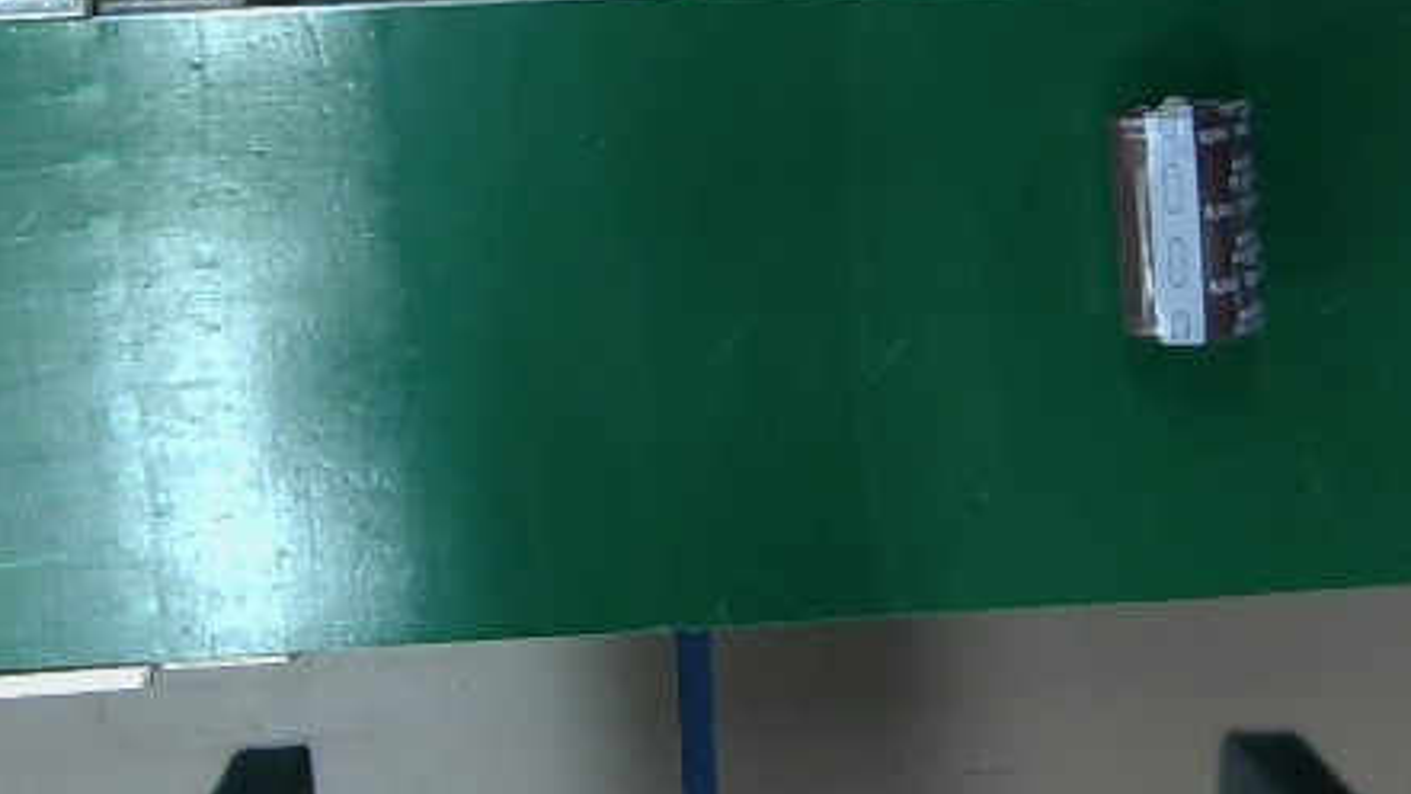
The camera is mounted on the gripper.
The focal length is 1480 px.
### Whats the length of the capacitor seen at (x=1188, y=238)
Measured end to end, the capacitor seen at (x=1188, y=238) is approximately 5.6cm.

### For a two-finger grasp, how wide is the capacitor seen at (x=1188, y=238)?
Edge to edge, the capacitor seen at (x=1188, y=238) spans 3.0cm.

